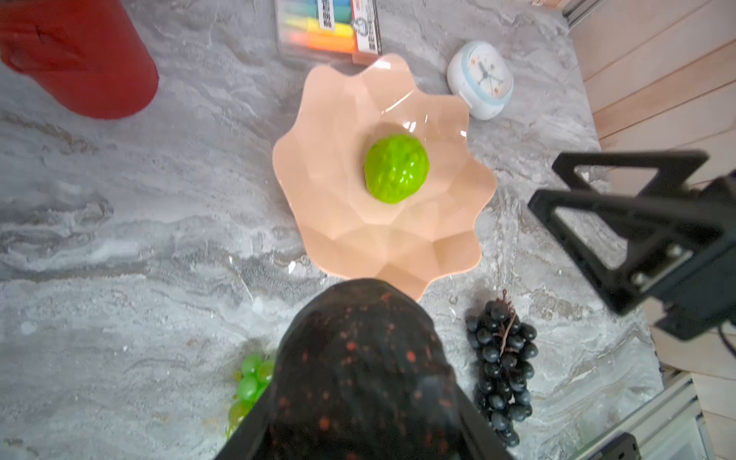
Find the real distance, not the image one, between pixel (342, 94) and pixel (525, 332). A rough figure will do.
I'd say 335 mm.

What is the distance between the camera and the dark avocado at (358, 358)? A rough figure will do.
Around 61 mm.

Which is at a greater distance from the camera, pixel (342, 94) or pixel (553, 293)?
Farther: pixel (553, 293)

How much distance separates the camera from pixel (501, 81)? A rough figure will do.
Around 395 mm.

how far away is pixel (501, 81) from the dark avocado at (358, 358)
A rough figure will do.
Estimated: 469 mm.

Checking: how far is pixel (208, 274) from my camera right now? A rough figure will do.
262 mm.

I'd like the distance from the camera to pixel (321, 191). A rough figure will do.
It's 288 mm away.

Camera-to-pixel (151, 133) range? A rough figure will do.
Maybe 262 mm.

